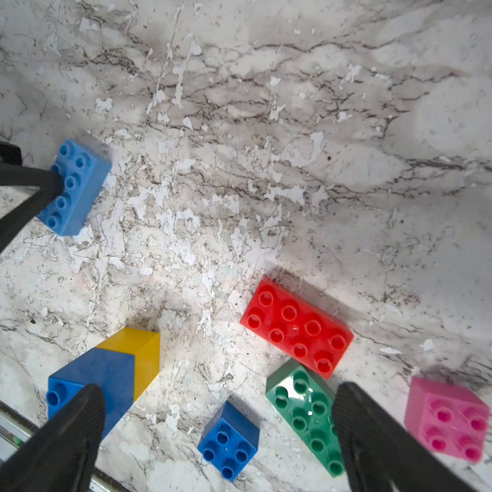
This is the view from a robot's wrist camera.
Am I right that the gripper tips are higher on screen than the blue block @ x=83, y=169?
no

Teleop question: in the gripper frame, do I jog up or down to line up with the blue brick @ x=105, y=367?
down

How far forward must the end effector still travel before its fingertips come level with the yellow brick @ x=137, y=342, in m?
0.086 m

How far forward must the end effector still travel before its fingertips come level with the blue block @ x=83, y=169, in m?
0.135 m

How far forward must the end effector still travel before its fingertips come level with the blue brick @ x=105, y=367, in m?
0.053 m

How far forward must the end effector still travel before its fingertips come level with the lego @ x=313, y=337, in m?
0.069 m

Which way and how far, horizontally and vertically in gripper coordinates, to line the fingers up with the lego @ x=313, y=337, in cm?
6.3 cm to the right and 3.8 cm down

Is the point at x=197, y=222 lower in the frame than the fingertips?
no

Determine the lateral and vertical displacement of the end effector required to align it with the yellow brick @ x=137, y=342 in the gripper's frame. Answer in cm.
5.5 cm to the left and 6.1 cm down

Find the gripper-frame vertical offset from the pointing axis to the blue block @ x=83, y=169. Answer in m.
0.044 m up

